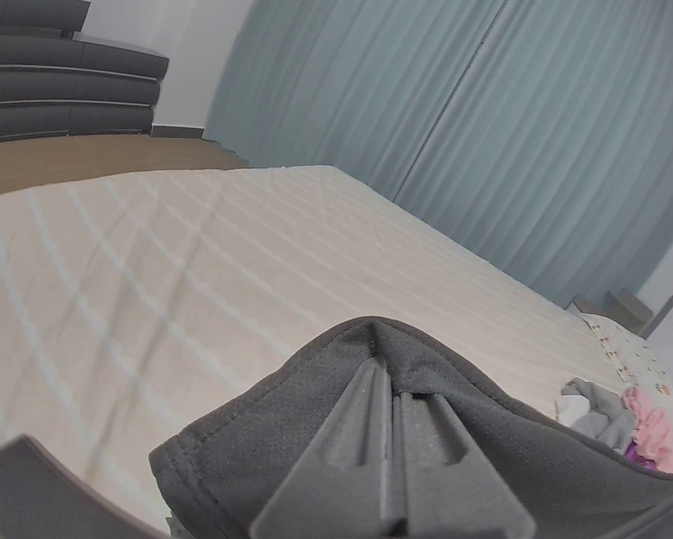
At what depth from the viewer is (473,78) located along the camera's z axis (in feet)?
3.385

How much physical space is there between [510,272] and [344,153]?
1228mm

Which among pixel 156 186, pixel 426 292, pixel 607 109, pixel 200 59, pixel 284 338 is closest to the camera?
pixel 284 338

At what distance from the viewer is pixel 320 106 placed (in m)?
1.451

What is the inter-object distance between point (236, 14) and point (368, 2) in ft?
3.256

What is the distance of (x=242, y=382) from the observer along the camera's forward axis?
295 millimetres

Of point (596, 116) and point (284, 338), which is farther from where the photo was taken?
point (596, 116)

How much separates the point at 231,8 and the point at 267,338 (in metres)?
2.187

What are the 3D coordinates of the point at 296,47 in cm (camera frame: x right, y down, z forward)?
(-32.9, -139.5, 137.0)

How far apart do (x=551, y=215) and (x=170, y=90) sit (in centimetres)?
257.6

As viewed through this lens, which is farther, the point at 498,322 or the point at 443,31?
the point at 443,31

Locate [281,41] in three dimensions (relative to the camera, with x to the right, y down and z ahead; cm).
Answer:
(-45.0, -147.8, 139.5)

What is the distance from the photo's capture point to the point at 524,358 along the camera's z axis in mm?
545

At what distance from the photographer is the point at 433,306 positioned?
1.934ft

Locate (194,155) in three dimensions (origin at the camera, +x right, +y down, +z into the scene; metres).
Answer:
(-0.997, -0.727, 1.644)

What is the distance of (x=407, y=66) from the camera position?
3.786 ft

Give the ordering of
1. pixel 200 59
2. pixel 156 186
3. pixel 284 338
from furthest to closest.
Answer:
pixel 200 59 → pixel 156 186 → pixel 284 338

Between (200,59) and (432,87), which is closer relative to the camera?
(432,87)

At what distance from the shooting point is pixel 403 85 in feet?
3.957

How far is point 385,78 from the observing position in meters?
1.231

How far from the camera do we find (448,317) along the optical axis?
571 mm

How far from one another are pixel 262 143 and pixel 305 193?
118.2 cm

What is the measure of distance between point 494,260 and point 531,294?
41.5cm
